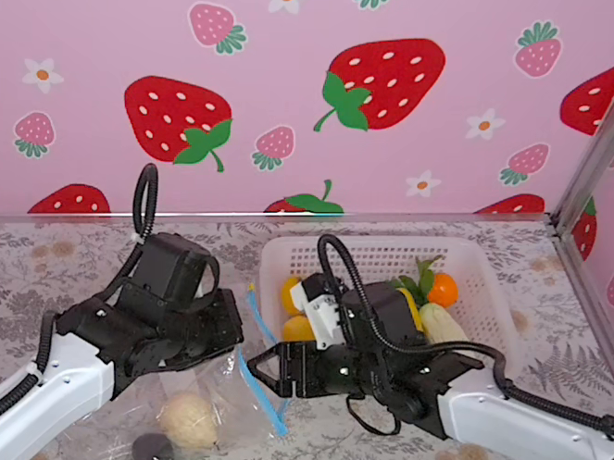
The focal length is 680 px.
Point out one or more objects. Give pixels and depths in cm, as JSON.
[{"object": "green leaf toy", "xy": [428, 278], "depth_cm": 106.7}]
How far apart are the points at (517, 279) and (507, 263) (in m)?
0.04
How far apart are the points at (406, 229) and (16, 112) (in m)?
0.71
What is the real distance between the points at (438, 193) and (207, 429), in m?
0.65
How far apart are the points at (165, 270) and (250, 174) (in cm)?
61.4
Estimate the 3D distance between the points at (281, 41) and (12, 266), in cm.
58.4
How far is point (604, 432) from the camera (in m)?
0.52
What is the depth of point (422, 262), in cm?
107.1
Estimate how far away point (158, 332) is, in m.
0.63
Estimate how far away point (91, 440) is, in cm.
96.5
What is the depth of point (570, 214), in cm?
124.3
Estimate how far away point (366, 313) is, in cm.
69.3
